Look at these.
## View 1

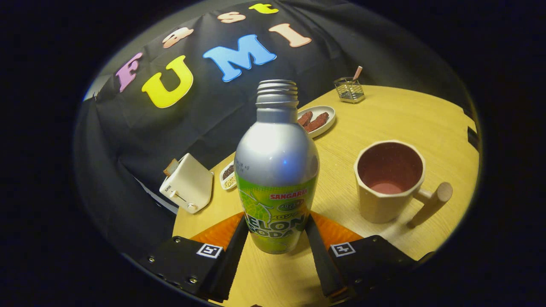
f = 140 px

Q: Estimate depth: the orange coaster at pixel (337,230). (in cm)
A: Around 9.4 centimetres.
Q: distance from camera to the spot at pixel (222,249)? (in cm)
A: Looks like 6.6 centimetres.
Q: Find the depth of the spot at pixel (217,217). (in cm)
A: I'd say 29.3 centimetres.
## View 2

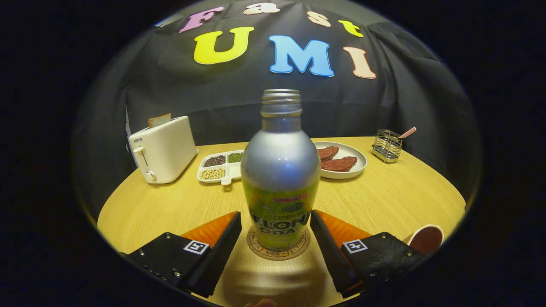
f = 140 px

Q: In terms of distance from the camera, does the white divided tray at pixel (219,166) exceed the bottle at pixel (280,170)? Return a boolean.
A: true
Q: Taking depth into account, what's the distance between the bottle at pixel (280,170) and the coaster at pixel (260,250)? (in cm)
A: About 12.4 centimetres, straight-line.
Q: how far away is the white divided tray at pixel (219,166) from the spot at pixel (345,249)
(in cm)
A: That's roughly 30.5 centimetres.
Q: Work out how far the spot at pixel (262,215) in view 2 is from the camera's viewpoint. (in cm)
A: Maybe 9.2 centimetres.
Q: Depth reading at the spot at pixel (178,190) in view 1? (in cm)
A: Maybe 30.2 centimetres.
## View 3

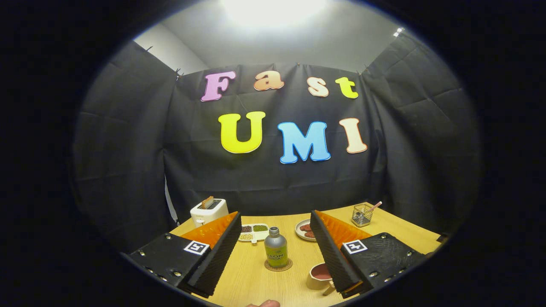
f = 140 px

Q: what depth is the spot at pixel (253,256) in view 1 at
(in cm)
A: 17.1 centimetres, roughly.
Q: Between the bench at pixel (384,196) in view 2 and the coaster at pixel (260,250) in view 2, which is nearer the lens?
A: It's the coaster.
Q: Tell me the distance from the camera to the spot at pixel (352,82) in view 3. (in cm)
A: The camera is 87.1 centimetres from the spot at pixel (352,82) in view 3.
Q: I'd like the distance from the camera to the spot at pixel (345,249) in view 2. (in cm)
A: It's 6.2 centimetres away.
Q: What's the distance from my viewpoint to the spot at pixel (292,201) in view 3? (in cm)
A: Somewhere near 80.4 centimetres.
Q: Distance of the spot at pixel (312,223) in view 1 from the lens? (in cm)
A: Looks like 11.5 centimetres.
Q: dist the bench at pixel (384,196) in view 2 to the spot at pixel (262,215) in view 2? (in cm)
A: I get 24.3 centimetres.
